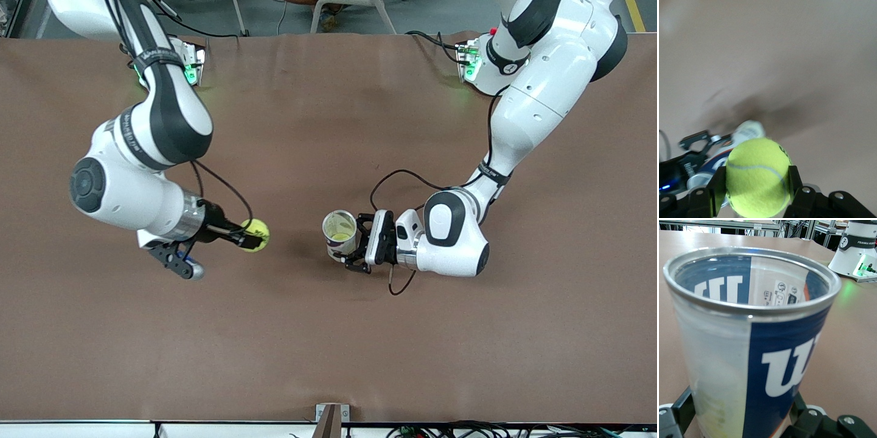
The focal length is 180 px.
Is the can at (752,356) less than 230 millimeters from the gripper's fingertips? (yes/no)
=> yes
